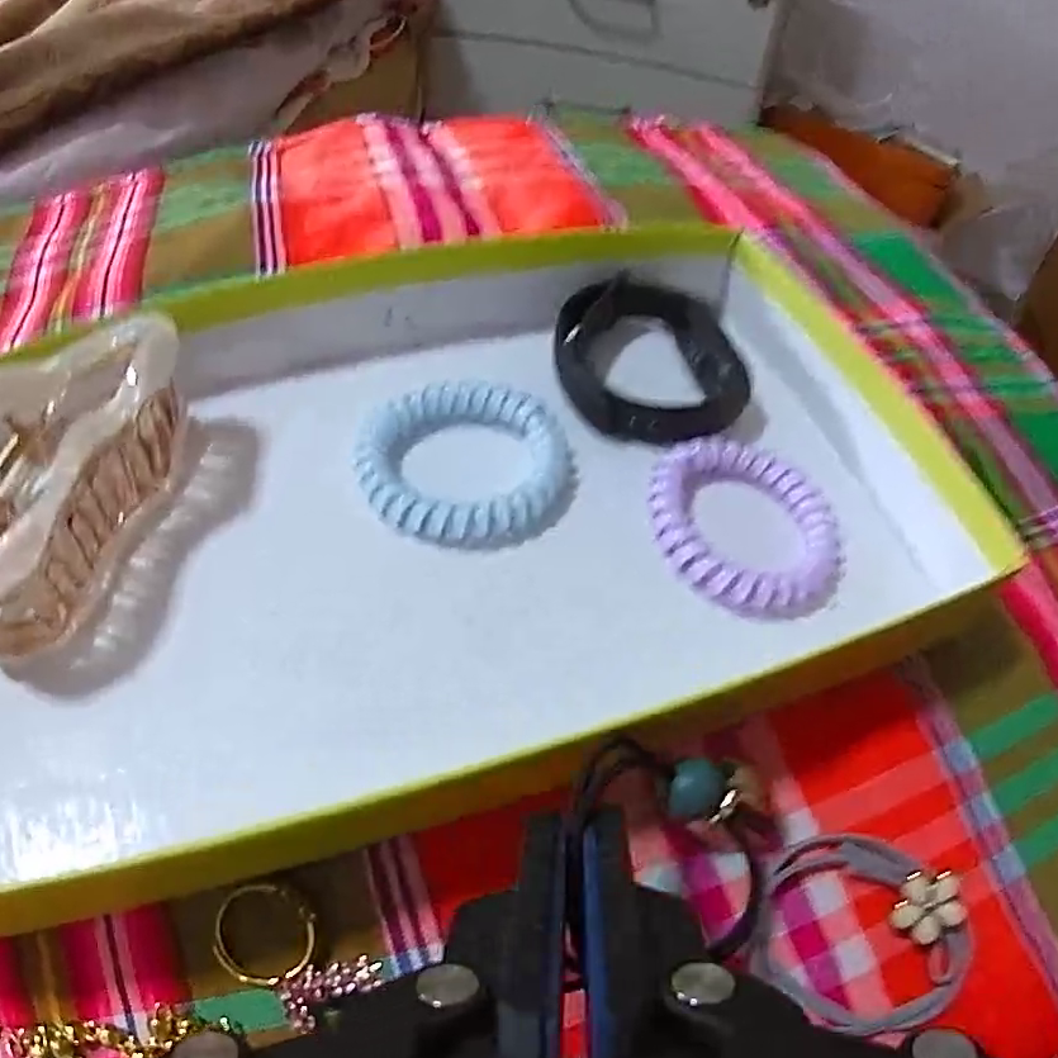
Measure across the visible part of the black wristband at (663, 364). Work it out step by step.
Physical span ≈ 5.8 cm
Endpoints: (555, 344), (751, 381)
Span in pixels = √((751 − 555)² + (381 − 344)²) = 199 px
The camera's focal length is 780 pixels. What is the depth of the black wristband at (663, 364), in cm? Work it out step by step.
Depth = focal length × physical span / span in pixels = 780 × 5.8 / 199 = 22.7 cm
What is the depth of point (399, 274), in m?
0.208
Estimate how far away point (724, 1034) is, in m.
0.071
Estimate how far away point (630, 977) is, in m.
0.083
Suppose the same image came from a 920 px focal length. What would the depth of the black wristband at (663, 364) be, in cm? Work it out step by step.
Depth = focal length × physical span / span in pixels = 920 × 5.8 / 199 = 26.8 cm
